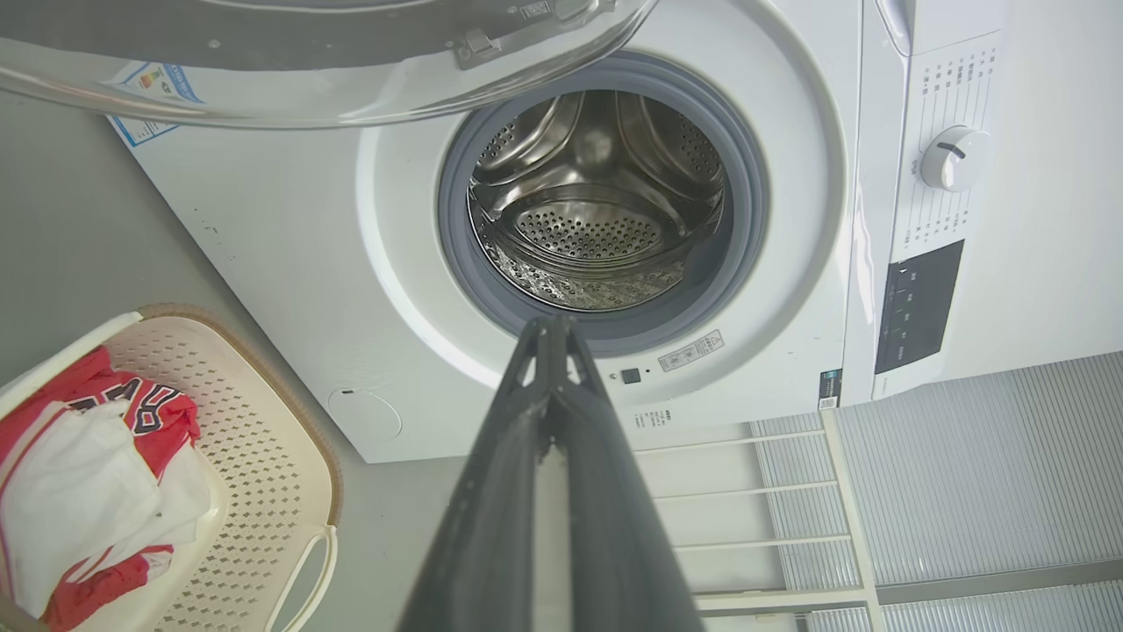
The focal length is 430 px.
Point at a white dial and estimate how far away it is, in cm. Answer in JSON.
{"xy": [957, 156], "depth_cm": 36.8}
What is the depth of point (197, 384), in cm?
42.0
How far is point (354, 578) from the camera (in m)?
0.664
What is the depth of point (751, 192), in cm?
42.0
